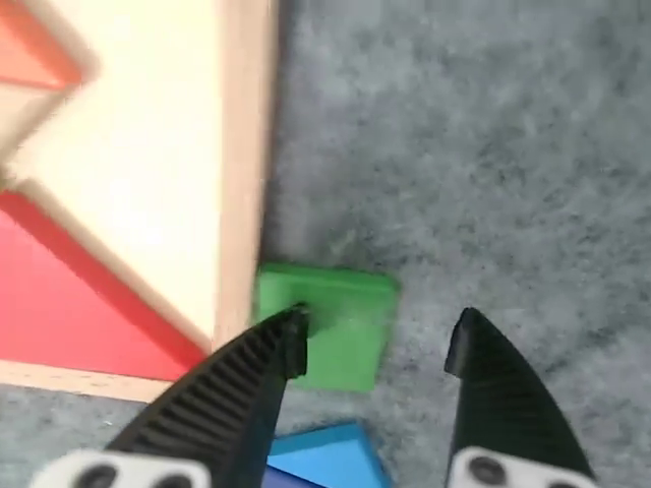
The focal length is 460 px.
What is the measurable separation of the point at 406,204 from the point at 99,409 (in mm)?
124

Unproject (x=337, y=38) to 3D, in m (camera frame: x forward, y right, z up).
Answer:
(0.101, 0.004, 0.044)

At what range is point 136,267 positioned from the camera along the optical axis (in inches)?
5.01

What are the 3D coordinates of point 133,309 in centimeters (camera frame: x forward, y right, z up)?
(12.8, -5.2, -1.9)

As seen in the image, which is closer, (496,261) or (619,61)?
(619,61)

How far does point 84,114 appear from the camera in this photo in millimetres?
109

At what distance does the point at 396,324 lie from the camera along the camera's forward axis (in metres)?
0.139

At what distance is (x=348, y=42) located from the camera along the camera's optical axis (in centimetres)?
10.2

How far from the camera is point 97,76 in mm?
104

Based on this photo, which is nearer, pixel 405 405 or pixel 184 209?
pixel 184 209

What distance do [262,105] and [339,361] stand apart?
7.8cm

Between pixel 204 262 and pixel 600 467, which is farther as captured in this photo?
pixel 600 467

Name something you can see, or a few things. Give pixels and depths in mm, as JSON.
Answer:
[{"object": "carpet", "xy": [488, 133], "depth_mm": 110}, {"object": "green square", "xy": [341, 306], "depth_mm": 129}]

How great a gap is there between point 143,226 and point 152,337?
1.23 inches

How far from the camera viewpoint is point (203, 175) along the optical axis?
11.4cm

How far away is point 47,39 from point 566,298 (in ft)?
0.471

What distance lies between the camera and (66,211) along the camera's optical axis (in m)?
0.121

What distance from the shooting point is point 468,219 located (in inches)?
4.76
